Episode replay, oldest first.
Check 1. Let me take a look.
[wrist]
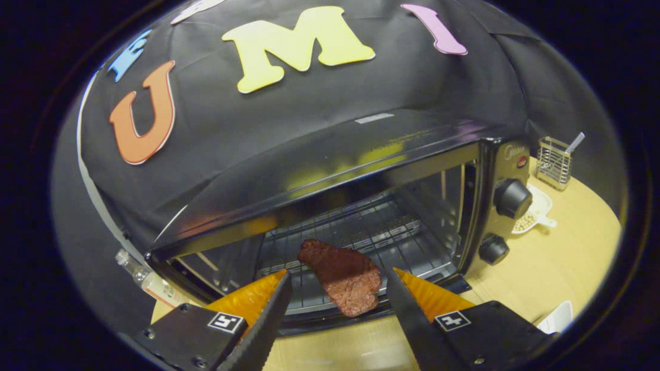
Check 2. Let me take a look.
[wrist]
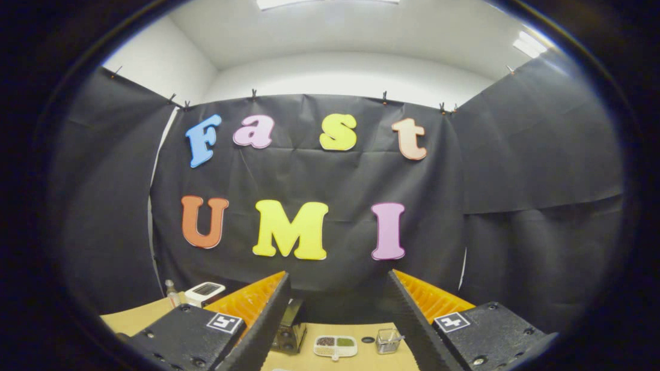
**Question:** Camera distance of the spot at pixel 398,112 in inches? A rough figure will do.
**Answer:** Around 41 inches

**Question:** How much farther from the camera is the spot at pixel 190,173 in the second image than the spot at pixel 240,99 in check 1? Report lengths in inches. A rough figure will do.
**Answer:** 21 inches

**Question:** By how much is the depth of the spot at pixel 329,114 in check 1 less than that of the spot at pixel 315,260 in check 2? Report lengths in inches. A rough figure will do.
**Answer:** 15 inches

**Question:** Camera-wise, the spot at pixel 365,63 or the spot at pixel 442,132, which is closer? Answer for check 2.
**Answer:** The spot at pixel 442,132

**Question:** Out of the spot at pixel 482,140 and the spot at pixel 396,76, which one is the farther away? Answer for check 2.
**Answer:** The spot at pixel 396,76

